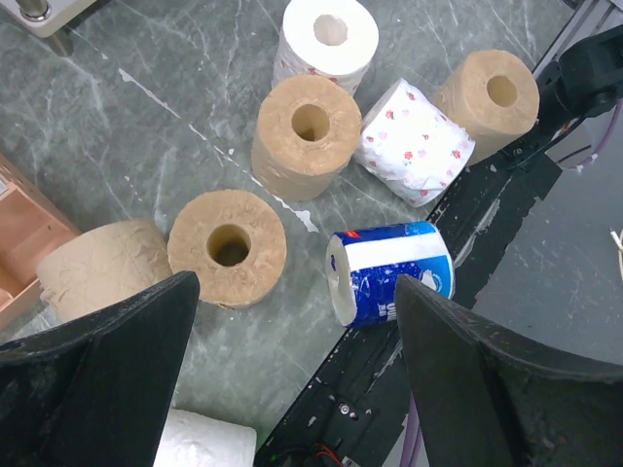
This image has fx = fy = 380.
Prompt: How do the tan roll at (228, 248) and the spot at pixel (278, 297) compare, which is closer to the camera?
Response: the tan roll at (228, 248)

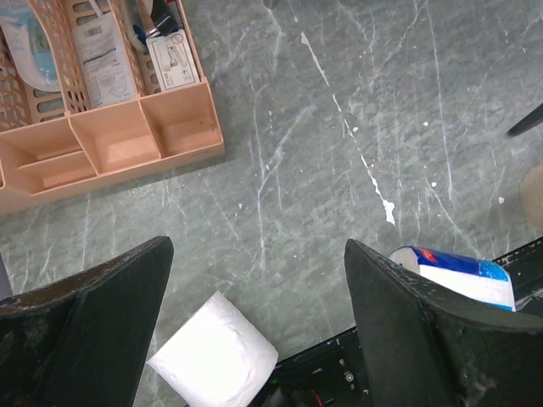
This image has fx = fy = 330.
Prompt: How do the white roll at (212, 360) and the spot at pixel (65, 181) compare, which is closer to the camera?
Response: the white roll at (212, 360)

